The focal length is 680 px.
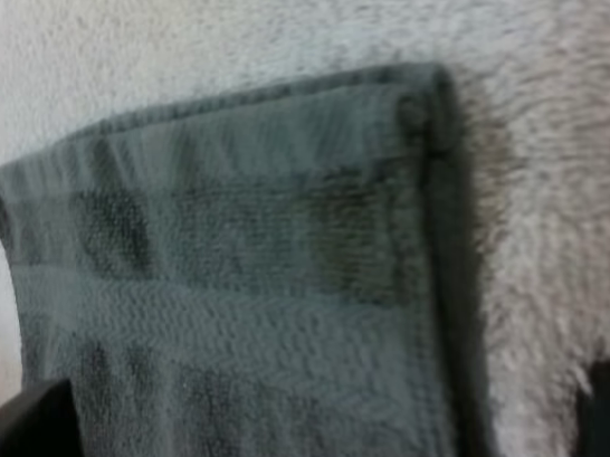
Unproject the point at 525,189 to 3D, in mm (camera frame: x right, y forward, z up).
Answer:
(37, 114, 6)

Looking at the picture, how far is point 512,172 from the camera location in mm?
115

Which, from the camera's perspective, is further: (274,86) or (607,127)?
(274,86)

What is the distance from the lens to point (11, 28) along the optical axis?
287mm

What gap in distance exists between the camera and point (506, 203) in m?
0.116

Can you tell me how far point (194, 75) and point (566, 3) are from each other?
0.107 metres

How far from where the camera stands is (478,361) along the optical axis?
0.128 metres

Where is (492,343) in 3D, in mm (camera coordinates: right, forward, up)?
(34, 125, -21)

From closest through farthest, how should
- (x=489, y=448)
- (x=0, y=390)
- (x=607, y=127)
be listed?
1. (x=607, y=127)
2. (x=489, y=448)
3. (x=0, y=390)

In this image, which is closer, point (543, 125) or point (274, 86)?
point (543, 125)

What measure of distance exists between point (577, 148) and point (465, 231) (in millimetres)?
26

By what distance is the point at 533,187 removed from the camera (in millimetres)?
112

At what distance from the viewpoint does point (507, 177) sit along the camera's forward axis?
0.115 m

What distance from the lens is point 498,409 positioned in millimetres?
128

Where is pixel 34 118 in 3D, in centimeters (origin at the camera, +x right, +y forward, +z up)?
(-11.6, 29.3, 4.7)

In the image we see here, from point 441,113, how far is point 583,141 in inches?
0.99

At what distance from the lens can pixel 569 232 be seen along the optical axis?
109mm

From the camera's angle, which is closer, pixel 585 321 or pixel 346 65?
pixel 585 321

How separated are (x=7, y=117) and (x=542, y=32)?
28.0 centimetres

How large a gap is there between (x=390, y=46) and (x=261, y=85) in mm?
41

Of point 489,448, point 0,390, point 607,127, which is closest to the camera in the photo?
point 607,127

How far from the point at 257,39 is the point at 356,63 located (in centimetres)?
3.4

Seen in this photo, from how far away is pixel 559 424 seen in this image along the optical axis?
11.8cm
